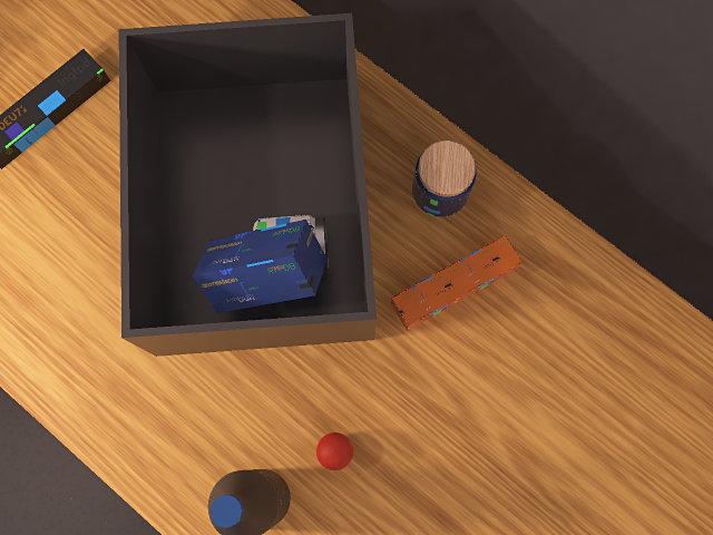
depth from camera for the jar seen at (443, 178)
I need it in cm. Just the number.
109.3
depth from camera for pixel (293, 210)
I need it in cm. Just the number.
118.6
depth from camera for the box seen at (261, 266)
I need it in cm. Just the number.
99.7
depth from camera for the bottle seen at (248, 502)
I need it in cm. Just the number.
86.3
